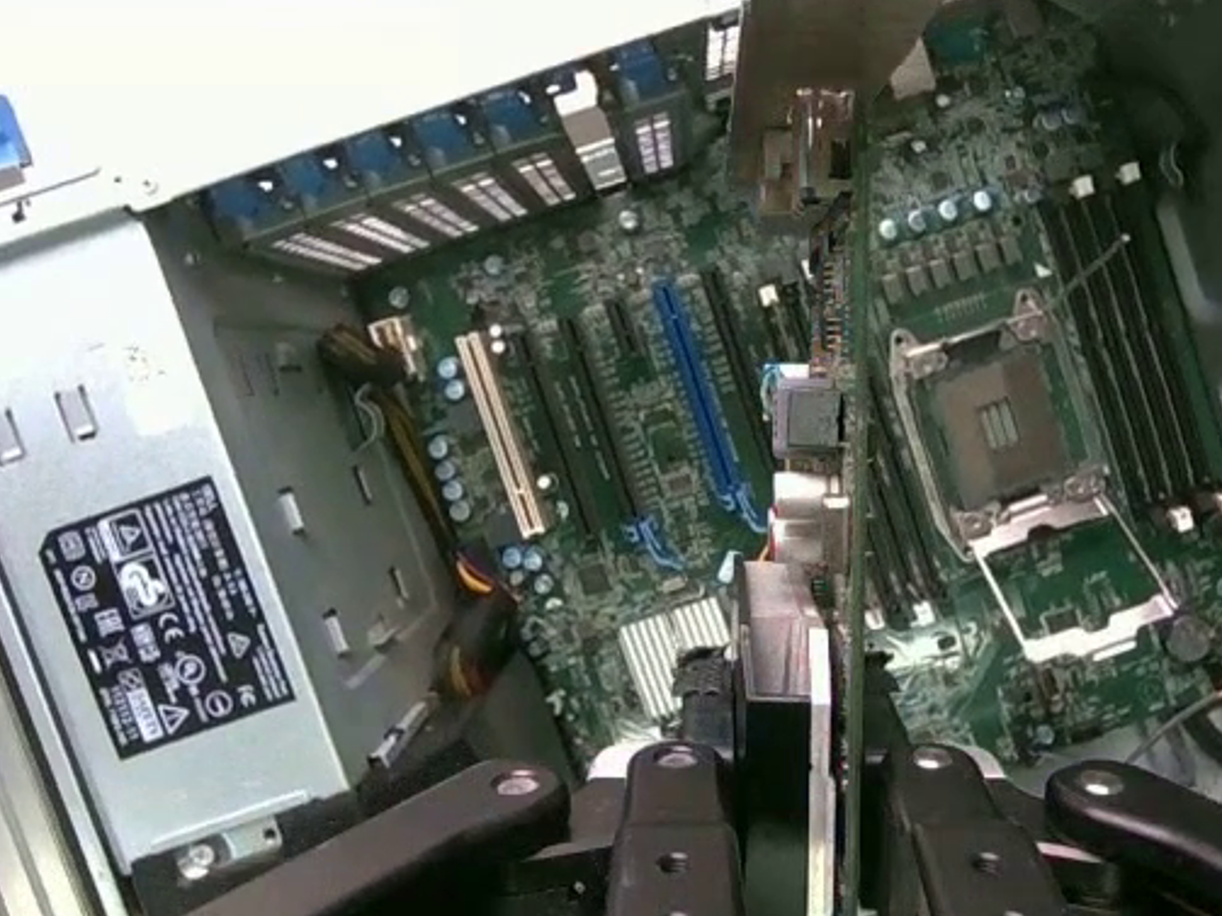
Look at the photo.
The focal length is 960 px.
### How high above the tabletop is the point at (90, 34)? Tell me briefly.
Its height is 0.0 cm.

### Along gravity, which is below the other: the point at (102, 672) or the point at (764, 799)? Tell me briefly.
It's the point at (102, 672).

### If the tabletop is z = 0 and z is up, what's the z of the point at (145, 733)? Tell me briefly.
Its height is 16.6 cm.

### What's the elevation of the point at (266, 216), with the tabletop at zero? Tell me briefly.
It's 12.9 cm up.

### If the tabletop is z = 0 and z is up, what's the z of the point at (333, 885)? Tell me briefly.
It's 33.7 cm up.

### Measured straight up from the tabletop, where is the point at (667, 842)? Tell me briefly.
It's 33.2 cm up.

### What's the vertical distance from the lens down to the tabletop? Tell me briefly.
The camera is at 41.8 cm.

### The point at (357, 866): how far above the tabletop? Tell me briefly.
It's 33.4 cm up.

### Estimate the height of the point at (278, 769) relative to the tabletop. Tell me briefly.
It's 16.5 cm up.

